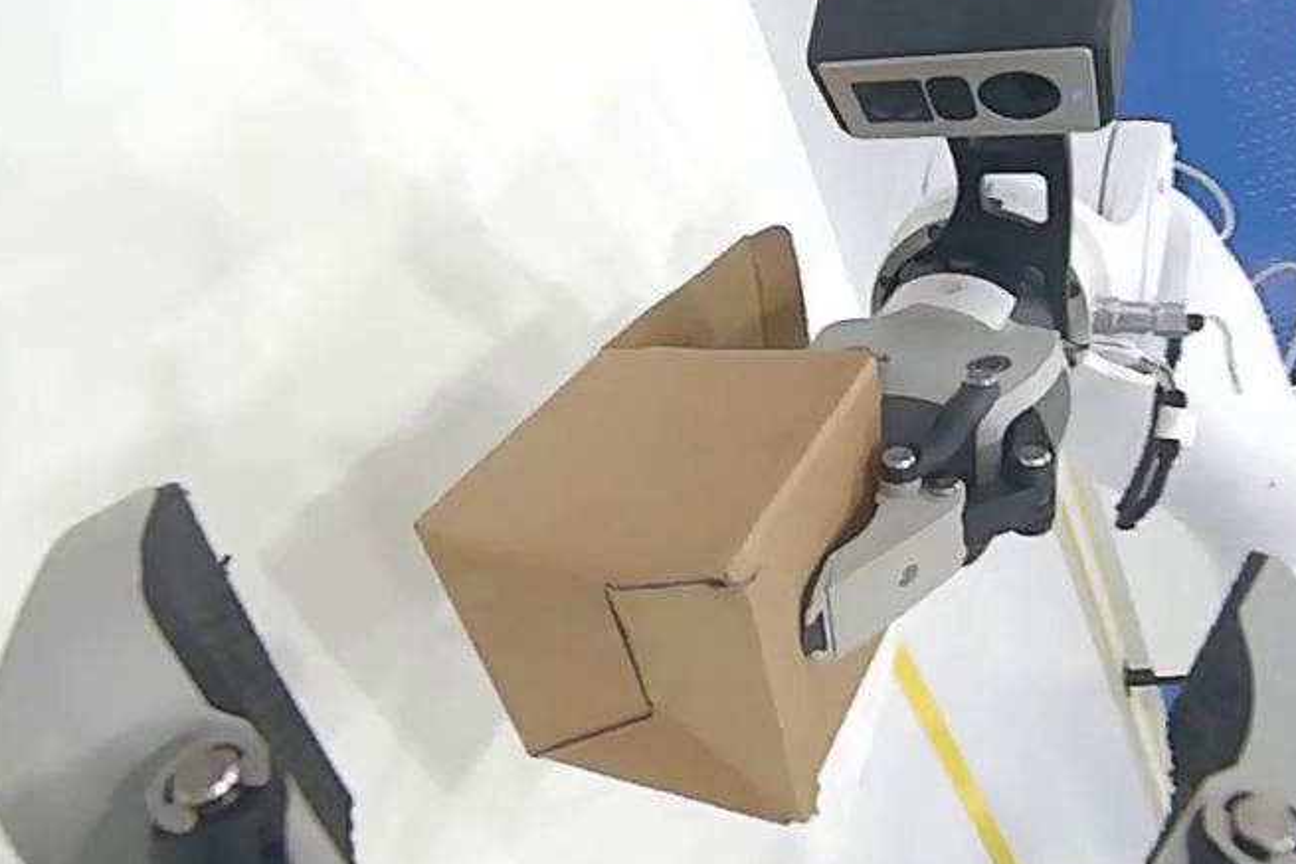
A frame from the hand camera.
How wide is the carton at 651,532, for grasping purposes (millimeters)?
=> 111 millimeters or so.
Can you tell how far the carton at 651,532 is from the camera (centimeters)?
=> 18.6 centimeters or so.
